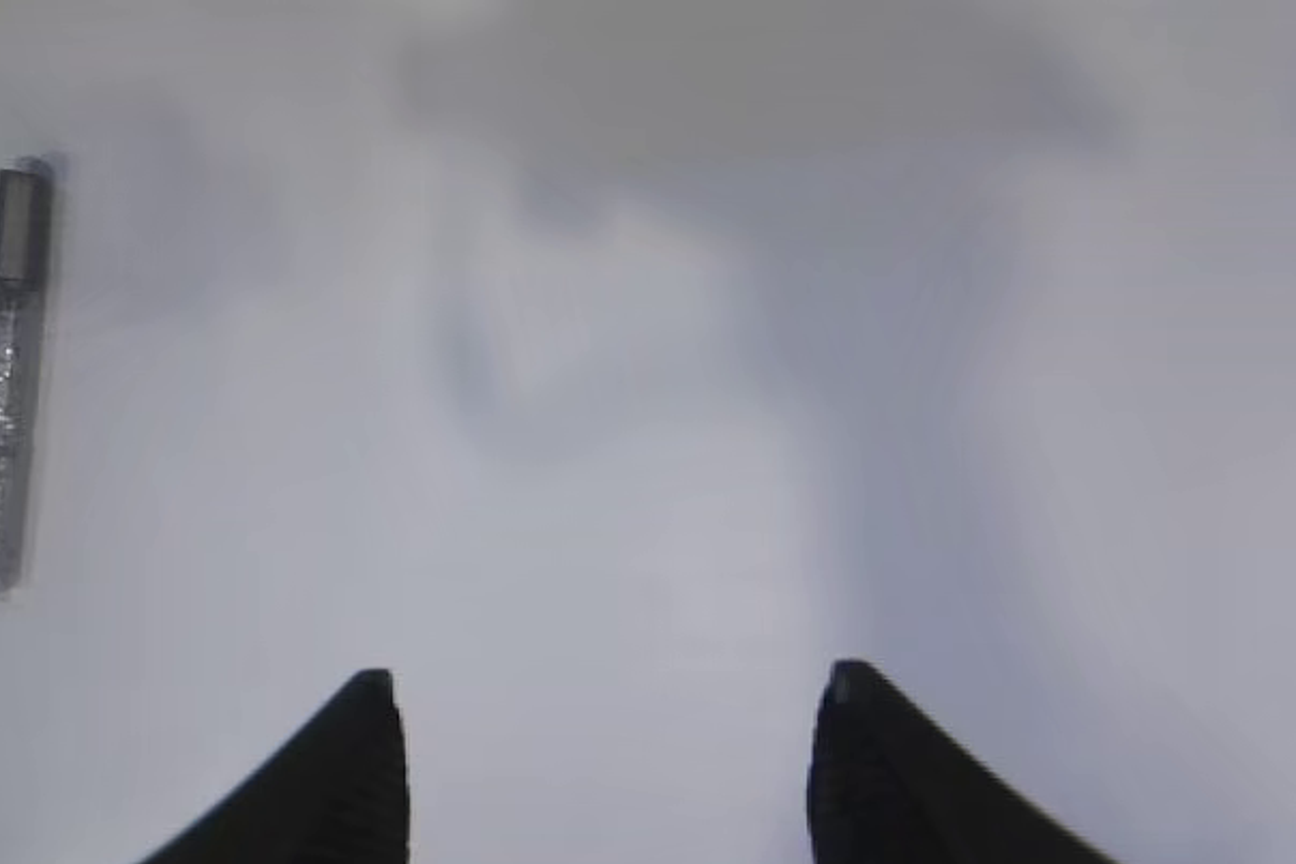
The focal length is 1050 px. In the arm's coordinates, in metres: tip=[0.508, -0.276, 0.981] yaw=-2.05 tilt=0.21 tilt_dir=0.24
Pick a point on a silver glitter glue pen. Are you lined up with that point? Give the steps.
Silver glitter glue pen: at (16, 284)
Where the gripper would land: (682, 393)
Offset right in the image ≈ -0.192 m
Offset up in the image ≈ 0.027 m
Image right, in the arm's axes = (cos(yaw), sin(yaw)) = (cos(-2.05), sin(-2.05)) = (-0.461, -0.887)
Image up, in the arm's axes = (-sin(yaw), cos(yaw)) = (0.887, -0.461)
Move = offset right × image right + offset up × image up = -0.192 × (-0.461, -0.887) + 0.027 × (0.887, -0.461) = (0.112, 0.158) m
Target = tip + move = (0.508, -0.276) + (0.112, 0.158) = (0.620, -0.118) m
Length of the move = √(0.112² + 0.158²) = 0.194 m
Lined up (within 0.02 m)? 0.194 ≥ 0.02, so no
